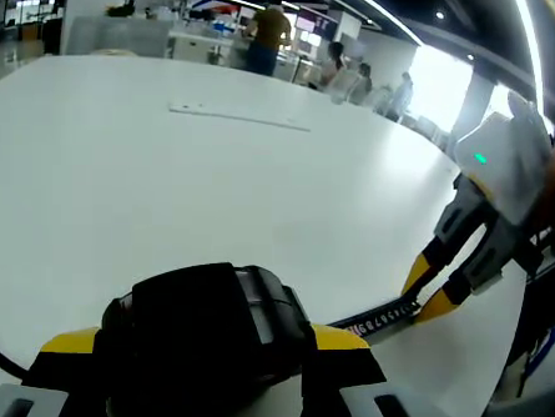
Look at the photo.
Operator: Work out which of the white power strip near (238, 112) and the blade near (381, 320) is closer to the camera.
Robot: blade
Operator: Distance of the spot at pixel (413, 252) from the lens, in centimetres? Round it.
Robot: 32
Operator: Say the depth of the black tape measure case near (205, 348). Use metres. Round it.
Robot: 0.07
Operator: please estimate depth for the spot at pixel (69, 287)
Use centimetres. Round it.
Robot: 12
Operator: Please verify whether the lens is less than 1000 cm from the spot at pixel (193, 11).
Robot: Yep.
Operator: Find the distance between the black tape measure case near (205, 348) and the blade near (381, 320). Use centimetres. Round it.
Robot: 18
